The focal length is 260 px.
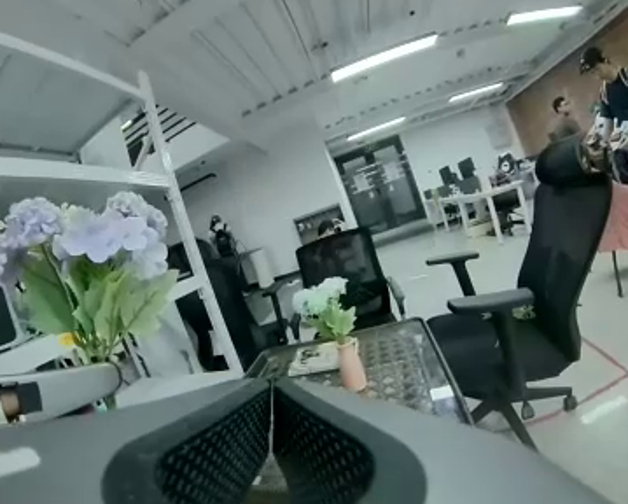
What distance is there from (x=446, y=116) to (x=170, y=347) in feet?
21.208

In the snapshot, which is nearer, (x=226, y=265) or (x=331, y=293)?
(x=331, y=293)

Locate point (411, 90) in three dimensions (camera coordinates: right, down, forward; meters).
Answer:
(1.917, -3.030, 4.527)

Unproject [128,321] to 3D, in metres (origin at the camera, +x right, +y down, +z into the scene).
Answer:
(-0.160, 0.061, 0.194)

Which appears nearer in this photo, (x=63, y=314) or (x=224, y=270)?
(x=63, y=314)

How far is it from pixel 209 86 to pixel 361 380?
3143 mm

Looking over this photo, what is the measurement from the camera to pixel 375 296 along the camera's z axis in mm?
1543

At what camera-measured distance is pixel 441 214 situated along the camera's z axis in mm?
5170

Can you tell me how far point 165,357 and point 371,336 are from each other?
1.050 metres

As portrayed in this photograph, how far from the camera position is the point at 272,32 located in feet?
6.762

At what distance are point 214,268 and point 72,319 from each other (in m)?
1.224

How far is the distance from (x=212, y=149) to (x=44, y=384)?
163.29 inches

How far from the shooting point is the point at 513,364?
70.3 centimetres

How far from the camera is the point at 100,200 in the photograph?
81.2 cm

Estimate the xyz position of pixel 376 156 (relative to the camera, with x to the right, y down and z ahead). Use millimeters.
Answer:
(1308, -1933, 5265)

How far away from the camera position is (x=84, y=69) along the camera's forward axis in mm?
616

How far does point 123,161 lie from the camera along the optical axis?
4.175ft

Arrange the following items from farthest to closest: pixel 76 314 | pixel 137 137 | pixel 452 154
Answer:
pixel 452 154 > pixel 137 137 > pixel 76 314

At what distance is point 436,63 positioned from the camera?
143.46 inches

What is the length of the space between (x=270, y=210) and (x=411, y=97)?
3.564 metres

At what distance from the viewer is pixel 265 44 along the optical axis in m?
2.199

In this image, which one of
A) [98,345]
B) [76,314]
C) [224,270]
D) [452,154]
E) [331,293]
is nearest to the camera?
[76,314]

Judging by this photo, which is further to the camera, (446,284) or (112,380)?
(446,284)
